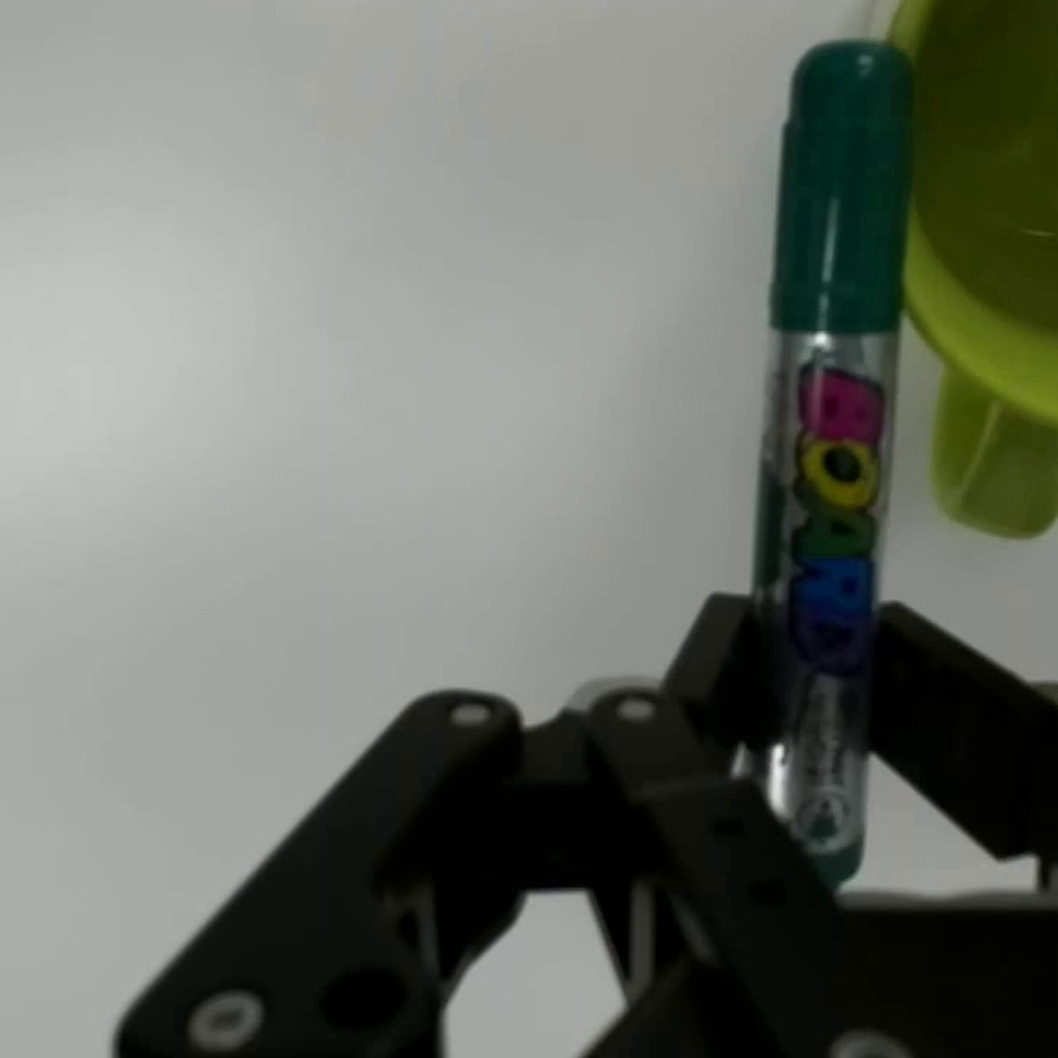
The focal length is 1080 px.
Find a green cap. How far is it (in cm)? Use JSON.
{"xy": [847, 130], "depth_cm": 13.7}
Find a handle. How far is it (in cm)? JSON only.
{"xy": [1010, 460], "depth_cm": 18.0}
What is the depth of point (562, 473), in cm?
28.9
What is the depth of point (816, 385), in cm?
14.4
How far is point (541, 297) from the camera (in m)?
0.264
